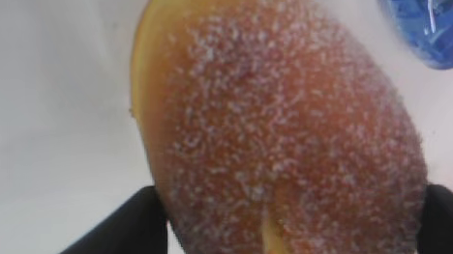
From the viewpoint of this photo, the bread roll is 95 millimeters away.
Measured left/right from the fingertips, the bread roll sits 3 millimeters left.
